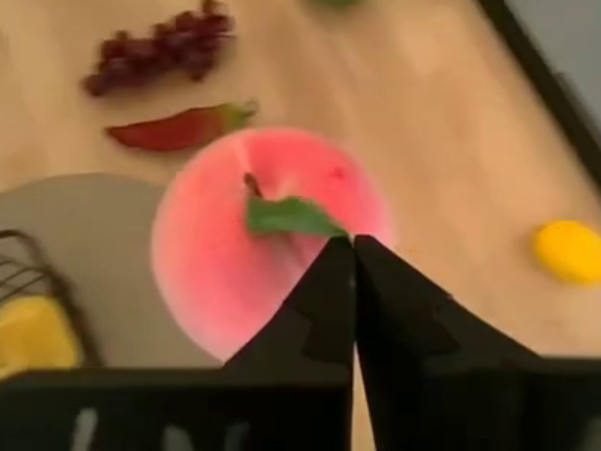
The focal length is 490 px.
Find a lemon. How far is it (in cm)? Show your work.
Location: (572, 251)
Opposite edges: (566, 279), (580, 223)
Apparent size = √((580 − 566)² + (279 − 223)²) = 58 px
Real size ≈ 5.1 cm
Depth = focal length × real size ÷ apparent size = 490 × 5.1 ÷ 58 = 43.1 cm
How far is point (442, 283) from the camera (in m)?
0.45
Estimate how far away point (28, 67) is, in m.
0.50
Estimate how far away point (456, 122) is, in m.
0.50
